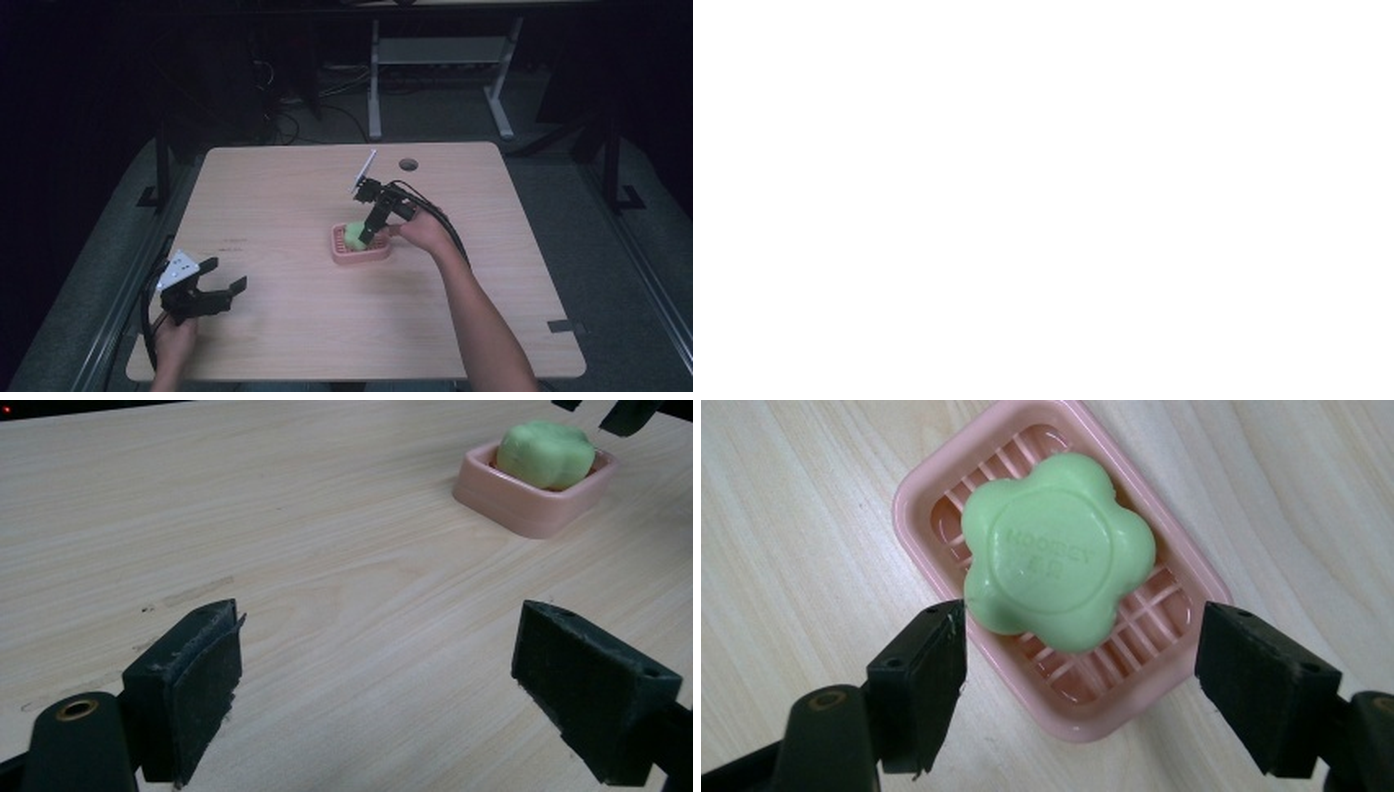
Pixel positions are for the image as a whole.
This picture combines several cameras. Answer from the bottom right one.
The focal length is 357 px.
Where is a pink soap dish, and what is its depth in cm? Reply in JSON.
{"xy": [947, 490], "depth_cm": 13.8}
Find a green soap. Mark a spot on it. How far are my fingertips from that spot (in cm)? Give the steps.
Where the fingertips would meet: pixel (1074, 616), depth ≈ 11.2 cm
Green soap: pixel (1056, 551), depth ≈ 10.8 cm
Forward = object depth − fingertip depth = 10.8 − 11.2 = -0.4 cm
Right of the fingertips ≈ -0.6 cm
Down from the fingertips ≈ -2.0 cm
Total distance = √(forward² + right² + down²) = √((-0.4)² + (-0.6)² + (-2.0)²) = 2.1 cm
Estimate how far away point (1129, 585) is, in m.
0.11
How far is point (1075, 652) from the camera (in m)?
0.12
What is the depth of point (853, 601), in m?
0.17
